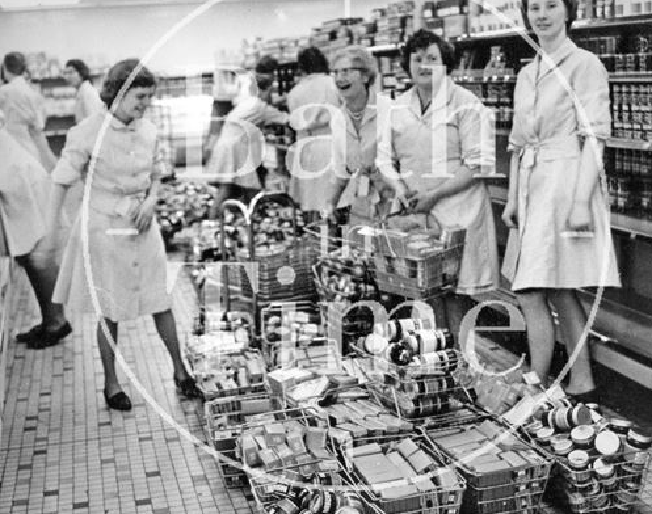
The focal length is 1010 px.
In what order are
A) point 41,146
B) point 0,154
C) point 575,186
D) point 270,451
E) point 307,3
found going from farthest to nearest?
point 307,3
point 41,146
point 0,154
point 575,186
point 270,451

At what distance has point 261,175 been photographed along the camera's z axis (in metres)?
9.38

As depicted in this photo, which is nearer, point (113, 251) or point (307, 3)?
point (113, 251)

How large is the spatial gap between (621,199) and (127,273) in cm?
279

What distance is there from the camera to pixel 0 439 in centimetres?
504

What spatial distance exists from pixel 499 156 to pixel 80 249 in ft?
12.6

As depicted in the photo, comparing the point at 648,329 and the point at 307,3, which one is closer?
the point at 648,329

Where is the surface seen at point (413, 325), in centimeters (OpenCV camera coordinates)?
(39, 30, 442)

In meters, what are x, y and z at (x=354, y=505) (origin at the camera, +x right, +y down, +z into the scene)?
(0.10, 0.85, 3.46)

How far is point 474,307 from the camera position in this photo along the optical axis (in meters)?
5.99

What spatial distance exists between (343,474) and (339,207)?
2.83 m

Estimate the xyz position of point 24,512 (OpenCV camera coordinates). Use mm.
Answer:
(-1265, 1070, 4257)

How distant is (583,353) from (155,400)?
2.33 meters

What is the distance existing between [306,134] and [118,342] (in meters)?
2.43

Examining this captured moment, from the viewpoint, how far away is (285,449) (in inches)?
152

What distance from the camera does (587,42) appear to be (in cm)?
589

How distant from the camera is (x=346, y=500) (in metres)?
3.49

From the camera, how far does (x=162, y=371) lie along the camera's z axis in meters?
6.16

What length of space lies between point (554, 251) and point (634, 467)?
1216 millimetres

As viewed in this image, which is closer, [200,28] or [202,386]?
[202,386]

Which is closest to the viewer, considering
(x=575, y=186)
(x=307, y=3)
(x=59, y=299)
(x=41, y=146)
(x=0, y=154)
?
(x=575, y=186)

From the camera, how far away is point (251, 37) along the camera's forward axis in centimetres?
1568

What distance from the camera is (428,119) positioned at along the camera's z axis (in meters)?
5.17
